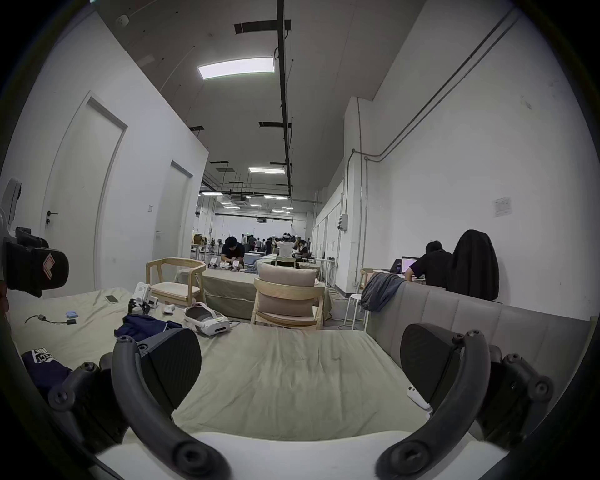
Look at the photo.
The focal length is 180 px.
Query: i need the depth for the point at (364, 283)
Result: 9.3 ft.
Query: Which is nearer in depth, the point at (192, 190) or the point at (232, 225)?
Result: The point at (192, 190).
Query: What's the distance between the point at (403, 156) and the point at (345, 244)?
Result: 7.7 ft.
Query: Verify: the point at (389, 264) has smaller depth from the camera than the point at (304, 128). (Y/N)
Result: Y.
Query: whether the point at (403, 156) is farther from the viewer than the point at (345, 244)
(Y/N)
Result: N.
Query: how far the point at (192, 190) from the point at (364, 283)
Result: 13.1 ft.
